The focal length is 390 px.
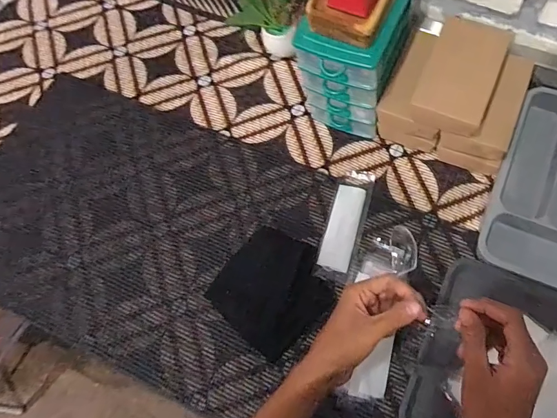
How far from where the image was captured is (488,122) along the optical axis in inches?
25.13

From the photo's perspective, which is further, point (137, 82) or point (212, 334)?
point (137, 82)

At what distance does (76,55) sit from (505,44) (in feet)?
2.817

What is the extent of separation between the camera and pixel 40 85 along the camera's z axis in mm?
920

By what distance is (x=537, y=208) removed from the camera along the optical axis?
59.9 cm

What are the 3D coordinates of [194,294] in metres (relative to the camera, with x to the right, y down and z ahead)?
(-0.135, 0.144, 0.695)

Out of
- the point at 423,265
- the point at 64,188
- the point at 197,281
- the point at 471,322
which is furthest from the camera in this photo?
the point at 64,188

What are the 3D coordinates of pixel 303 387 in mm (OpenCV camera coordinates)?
(25, 168, 371)

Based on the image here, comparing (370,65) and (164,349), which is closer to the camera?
(370,65)

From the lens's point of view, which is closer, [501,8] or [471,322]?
[471,322]

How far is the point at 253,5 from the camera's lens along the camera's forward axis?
761 millimetres

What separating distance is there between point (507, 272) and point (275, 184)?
42.2 cm

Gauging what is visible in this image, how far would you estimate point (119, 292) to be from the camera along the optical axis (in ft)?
2.355

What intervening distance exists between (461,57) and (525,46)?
0.507 ft

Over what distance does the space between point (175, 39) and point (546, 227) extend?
825 millimetres

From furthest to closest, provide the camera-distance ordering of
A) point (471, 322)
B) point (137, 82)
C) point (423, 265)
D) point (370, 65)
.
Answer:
point (137, 82), point (423, 265), point (370, 65), point (471, 322)

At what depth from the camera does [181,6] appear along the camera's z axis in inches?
36.57

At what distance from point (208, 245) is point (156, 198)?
0.137 m

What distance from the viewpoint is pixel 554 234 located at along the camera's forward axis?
1.875 ft

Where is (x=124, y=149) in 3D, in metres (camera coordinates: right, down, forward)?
(-0.282, -0.112, 0.808)

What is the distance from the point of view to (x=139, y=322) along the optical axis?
0.693 meters

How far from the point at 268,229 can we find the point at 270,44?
15.13 inches

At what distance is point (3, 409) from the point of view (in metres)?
1.497
